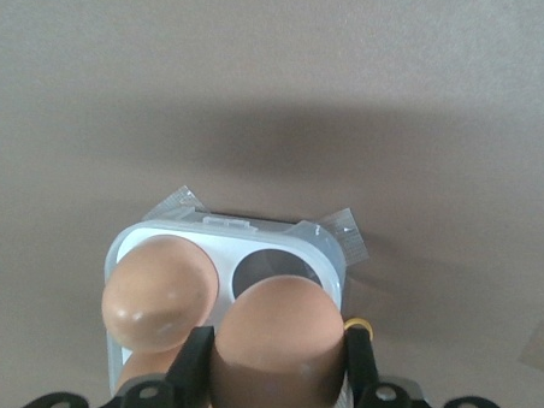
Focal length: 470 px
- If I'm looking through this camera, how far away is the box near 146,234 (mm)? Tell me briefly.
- 202mm from the camera.
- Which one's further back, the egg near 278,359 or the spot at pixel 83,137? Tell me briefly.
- The spot at pixel 83,137 sits farther back.
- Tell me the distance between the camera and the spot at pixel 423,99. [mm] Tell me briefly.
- Roughly 189mm.
